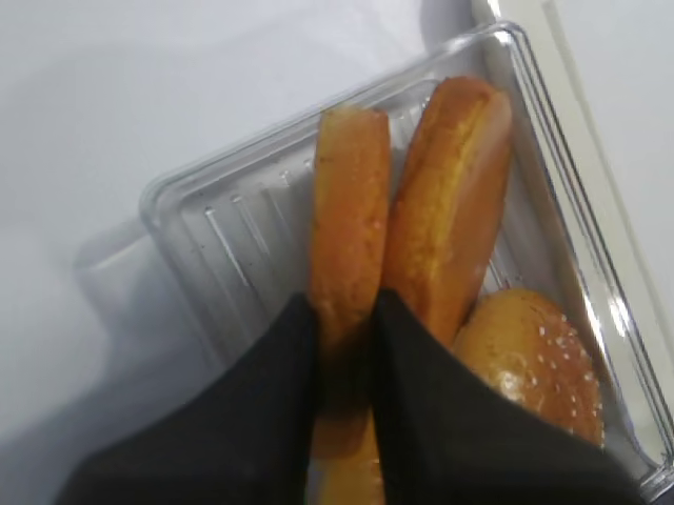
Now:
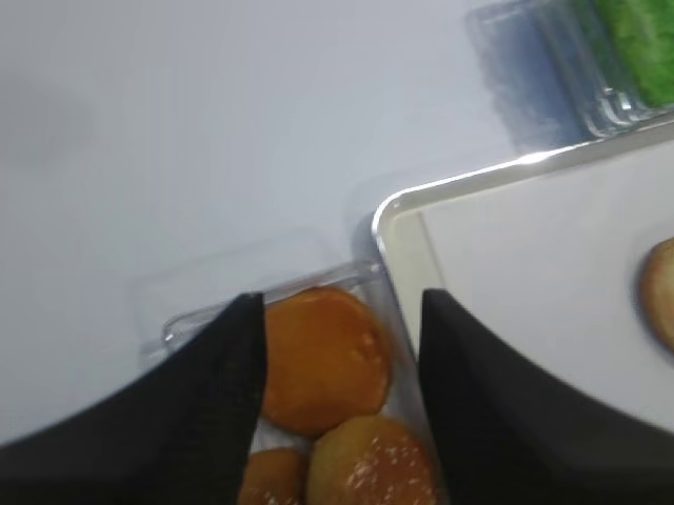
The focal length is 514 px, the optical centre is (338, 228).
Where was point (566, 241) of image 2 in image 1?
out of view
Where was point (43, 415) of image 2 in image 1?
out of view
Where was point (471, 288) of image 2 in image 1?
[600, 87]
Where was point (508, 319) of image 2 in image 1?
[646, 128]
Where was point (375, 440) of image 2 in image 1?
[542, 331]
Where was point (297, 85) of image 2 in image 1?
out of view
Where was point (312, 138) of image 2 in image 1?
out of view
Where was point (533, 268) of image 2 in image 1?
out of view
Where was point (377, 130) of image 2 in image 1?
out of view
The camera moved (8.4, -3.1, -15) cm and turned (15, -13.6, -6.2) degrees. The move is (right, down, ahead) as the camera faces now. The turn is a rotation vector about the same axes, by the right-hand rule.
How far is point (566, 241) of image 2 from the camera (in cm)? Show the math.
Same point in image 1: out of view, so can't triangulate
Depth by eye ≈ 36.6 cm
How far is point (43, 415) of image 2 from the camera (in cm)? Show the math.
Same point in image 1: out of view, so can't triangulate
Depth by eye ≈ 34.3 cm
